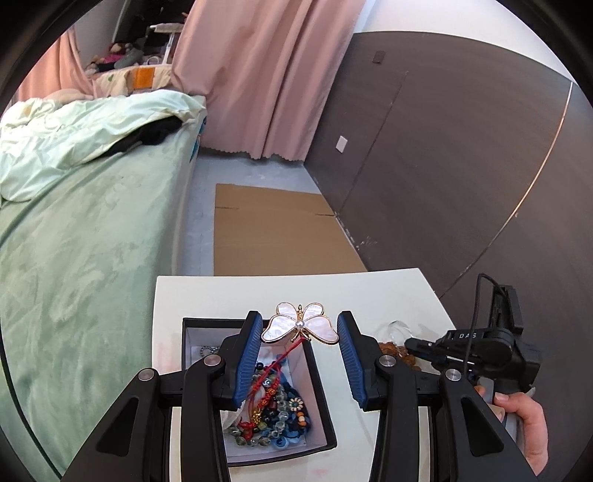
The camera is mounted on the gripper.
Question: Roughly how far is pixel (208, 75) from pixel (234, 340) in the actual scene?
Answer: 145.0 cm

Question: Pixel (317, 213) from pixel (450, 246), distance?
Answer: 76.5 cm

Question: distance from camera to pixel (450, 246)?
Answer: 63.5 cm

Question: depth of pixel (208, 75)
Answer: 91.8 cm

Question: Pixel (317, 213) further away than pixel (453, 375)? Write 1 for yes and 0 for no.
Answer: 1

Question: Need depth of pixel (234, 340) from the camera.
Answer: 8.7 cm

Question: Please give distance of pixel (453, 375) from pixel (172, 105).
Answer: 76.4 cm

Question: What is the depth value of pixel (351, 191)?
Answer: 114.5 cm

